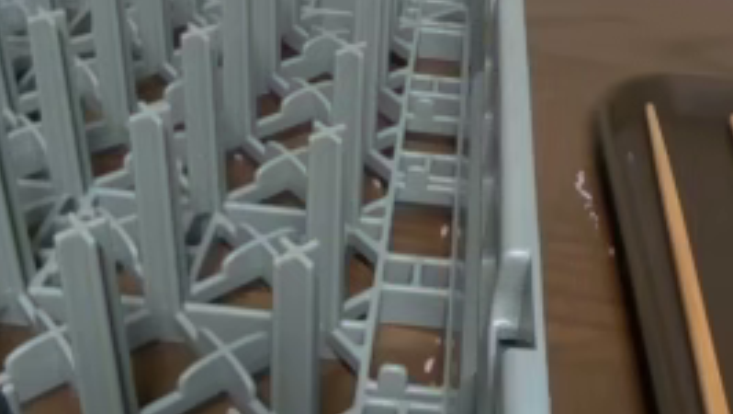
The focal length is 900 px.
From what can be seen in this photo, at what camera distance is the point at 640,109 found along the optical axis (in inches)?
17.68

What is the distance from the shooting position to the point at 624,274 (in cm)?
35.6

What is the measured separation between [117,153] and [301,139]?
3.19 inches

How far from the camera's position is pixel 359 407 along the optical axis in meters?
0.28

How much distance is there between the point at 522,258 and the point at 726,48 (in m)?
0.37

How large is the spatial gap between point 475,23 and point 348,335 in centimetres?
19.4

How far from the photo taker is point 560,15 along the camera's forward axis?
0.54 meters

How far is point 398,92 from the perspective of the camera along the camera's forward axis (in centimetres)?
44.4

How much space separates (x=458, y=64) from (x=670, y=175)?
4.95 inches

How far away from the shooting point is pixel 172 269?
299 millimetres

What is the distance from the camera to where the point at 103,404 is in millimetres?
260

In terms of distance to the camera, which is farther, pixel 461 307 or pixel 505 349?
pixel 461 307

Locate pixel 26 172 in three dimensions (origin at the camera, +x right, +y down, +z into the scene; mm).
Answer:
(-137, -15, 376)

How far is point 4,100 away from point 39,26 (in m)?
0.10

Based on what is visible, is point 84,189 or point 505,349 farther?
point 84,189

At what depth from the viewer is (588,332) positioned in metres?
0.33

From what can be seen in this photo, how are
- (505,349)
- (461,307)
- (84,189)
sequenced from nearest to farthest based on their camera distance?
(505,349)
(461,307)
(84,189)

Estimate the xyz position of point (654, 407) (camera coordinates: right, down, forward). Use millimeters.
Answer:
(99, 68, 304)

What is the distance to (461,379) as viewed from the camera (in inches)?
9.66

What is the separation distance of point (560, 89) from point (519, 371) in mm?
305

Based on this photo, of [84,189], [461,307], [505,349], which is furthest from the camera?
[84,189]

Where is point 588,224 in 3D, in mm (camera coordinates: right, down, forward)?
(96, 7, 381)
